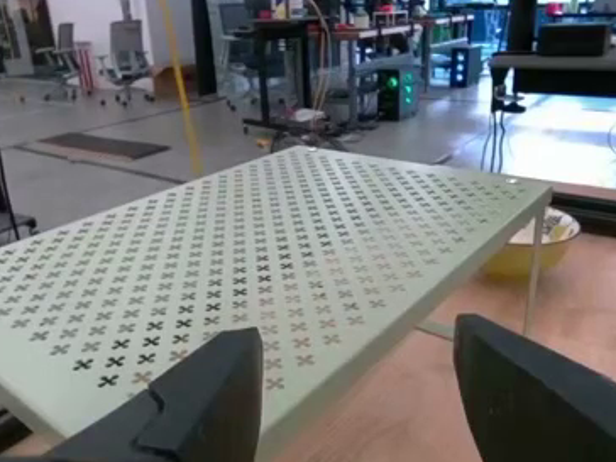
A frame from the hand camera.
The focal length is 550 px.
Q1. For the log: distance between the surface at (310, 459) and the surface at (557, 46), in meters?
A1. 0.916m

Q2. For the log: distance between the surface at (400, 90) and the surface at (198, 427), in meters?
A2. 4.586m

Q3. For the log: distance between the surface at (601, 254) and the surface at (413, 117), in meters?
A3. 4.039m

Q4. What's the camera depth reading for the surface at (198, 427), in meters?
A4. 0.065m

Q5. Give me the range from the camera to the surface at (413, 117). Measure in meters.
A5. 4.455m

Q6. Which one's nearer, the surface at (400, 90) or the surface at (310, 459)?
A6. the surface at (310, 459)

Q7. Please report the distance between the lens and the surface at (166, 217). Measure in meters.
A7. 0.330m

